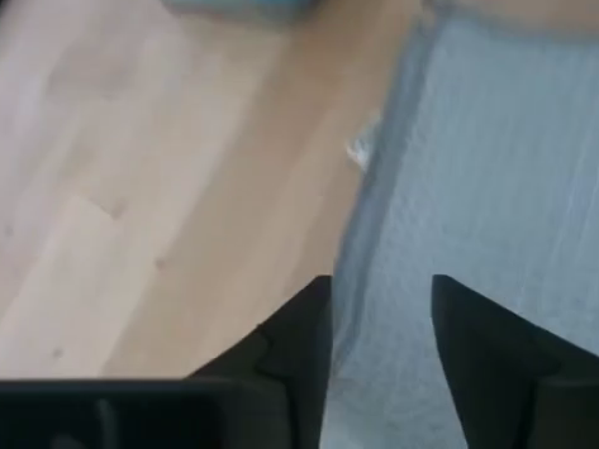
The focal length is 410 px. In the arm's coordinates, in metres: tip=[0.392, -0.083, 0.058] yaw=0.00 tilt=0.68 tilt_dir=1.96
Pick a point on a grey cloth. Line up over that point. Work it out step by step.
Grey cloth: at (555, 185)
Spot straight below the gripper: (419, 311)
Offset right in the image ≈ 0.058 m
Offset up in the image ≈ 0.048 m
Image right, in the arm's axes = (cos(yaw), sin(yaw)) = (cos(0.00), sin(0.00)) = (1.000, 0.000)
Image up, in the arm's axes = (-sin(yaw), cos(yaw)) = (0.000, 1.000)
Move = offset right × image right + offset up × image up = 0.058 × (1.000, 0.000) + 0.048 × (0.000, 1.000) = (0.058, 0.048) m
Goal = tip + move = (0.392, -0.083) + (0.058, 0.048) = (0.450, -0.035) m
Distance to move = √(0.058² + 0.048²) = 0.075 m
Already lined up (within 0.02 m)? 0.075 ≥ 0.02, so no
